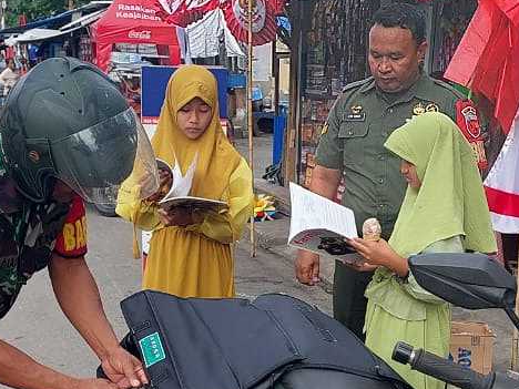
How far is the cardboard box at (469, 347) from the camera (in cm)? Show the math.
Edge pixels: (475, 321), (475, 372)
Actual span ≈ 20.4 cm
Span in the image = 372 − 321 = 51 px
Focal length ≈ 910 px
Distance from the camera = focal length × actual span / span in the image = 910 × 20.4 / 51 = 364.0 cm
